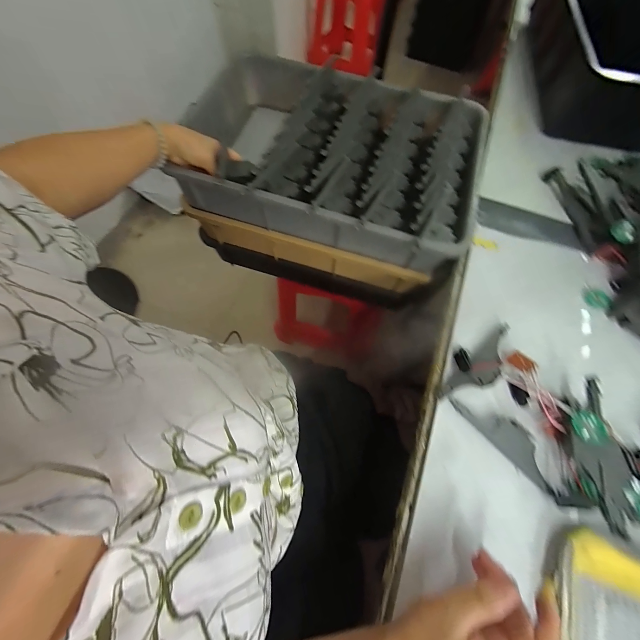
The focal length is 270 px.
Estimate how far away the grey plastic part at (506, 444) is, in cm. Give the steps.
Opposite edges: (452, 398), (555, 494)
Real span ~ 16.2 cm
Span in pixels = sqrt((555 - 452)**2 + (494 - 398)**2) = 141 px
Depth = focal length * real span / span in pixels = 270 * 16.2 / 141 = 31.0 cm
